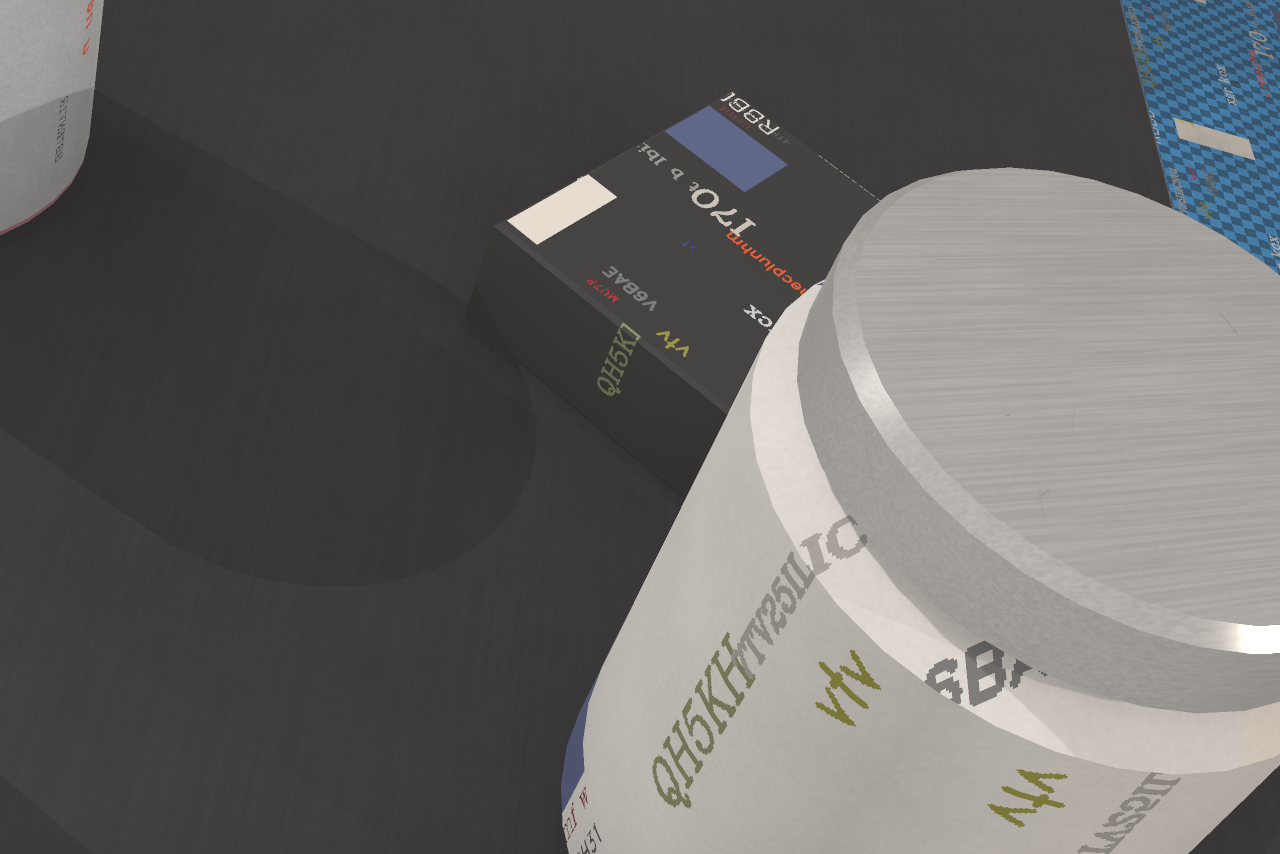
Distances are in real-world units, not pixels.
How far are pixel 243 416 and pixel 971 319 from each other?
0.147 m

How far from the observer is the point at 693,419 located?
0.312m

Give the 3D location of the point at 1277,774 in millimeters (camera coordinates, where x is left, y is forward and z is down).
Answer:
(-113, 322, 62)

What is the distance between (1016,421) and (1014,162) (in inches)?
9.77

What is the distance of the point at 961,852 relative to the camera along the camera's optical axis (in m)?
0.206

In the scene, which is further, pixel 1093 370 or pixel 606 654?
pixel 606 654

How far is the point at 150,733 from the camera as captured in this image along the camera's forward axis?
0.857 feet

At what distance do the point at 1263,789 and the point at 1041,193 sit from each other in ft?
0.479

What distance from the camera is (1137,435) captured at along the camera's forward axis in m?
0.197

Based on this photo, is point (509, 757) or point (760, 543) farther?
point (509, 757)

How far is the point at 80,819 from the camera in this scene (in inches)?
9.81

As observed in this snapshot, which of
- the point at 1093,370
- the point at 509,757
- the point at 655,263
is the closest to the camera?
the point at 1093,370

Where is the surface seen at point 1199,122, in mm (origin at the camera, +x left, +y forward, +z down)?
(-732, 2374, -399)

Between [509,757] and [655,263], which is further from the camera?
[655,263]

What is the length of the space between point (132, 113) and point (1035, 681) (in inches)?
8.94

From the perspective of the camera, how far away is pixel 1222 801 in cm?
20.5

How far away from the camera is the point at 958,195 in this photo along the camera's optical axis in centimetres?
21.8

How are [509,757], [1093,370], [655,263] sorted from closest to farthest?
[1093,370] < [509,757] < [655,263]

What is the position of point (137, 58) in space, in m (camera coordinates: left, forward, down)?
(0.099, 0.359, -0.073)

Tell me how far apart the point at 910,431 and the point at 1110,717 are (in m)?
0.037

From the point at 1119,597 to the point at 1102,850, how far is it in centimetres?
4.0

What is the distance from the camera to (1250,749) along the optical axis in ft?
0.648

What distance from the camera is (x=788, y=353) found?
216 millimetres
